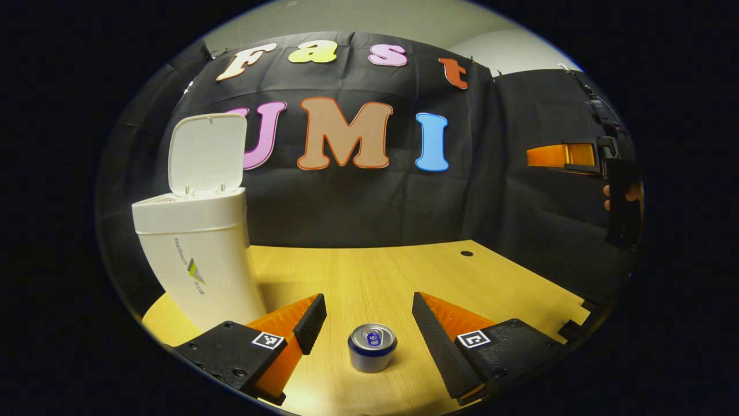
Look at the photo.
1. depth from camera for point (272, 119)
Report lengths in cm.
51.1
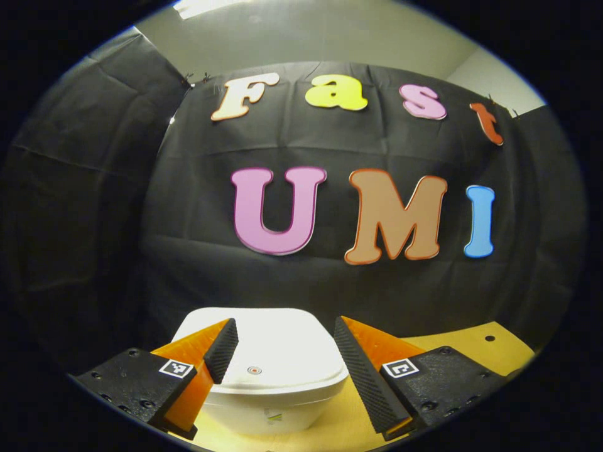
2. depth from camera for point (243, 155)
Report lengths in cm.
59.8
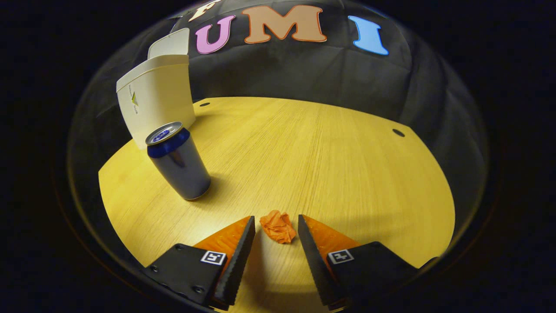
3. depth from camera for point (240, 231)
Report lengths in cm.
11.2
